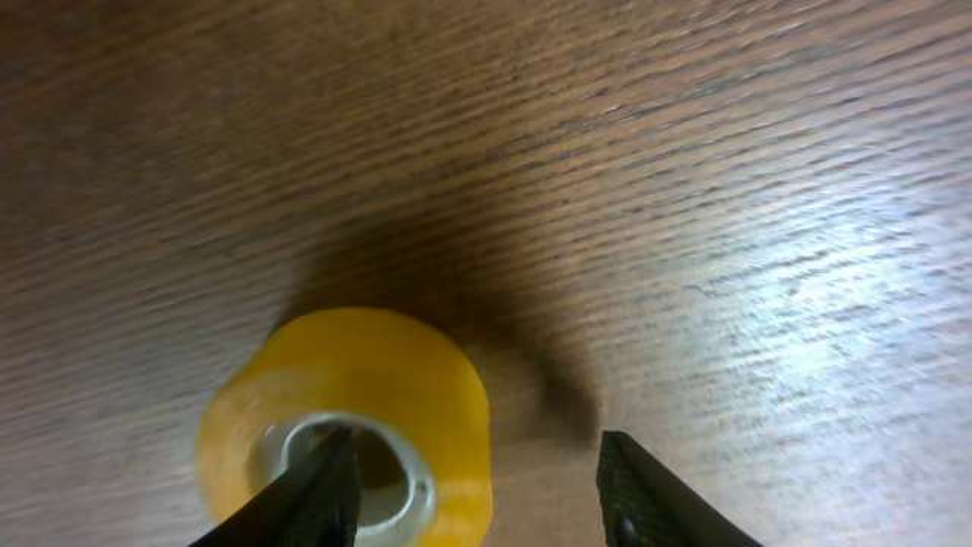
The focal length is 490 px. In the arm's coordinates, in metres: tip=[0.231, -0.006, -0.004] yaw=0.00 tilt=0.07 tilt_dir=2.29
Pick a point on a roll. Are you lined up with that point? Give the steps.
Roll: pixel (365, 418)
Spot straight below the gripper: (480, 452)
Error right in the picture ~ -0.018 m
Error up in the picture ~ 0.017 m
Picture right, in the arm's axes = (cos(yaw), sin(yaw)) = (cos(0.00), sin(0.00)) = (1.000, 0.000)
Picture up, in the arm's axes = (-sin(yaw), cos(yaw)) = (0.000, 1.000)
Move = error right * picture right + error up * picture up = -0.018 * (1.000, 0.000) + 0.017 * (0.000, 1.000) = (-0.018, 0.017) m
Target = tip + move = (0.231, -0.006) + (-0.018, 0.017) = (0.213, 0.011) m
Length of the move = sqrt((-0.018)**2 + 0.017**2) = 0.025 m
Lined up (within 0.02 m)? 0.025 >= 0.02, so no
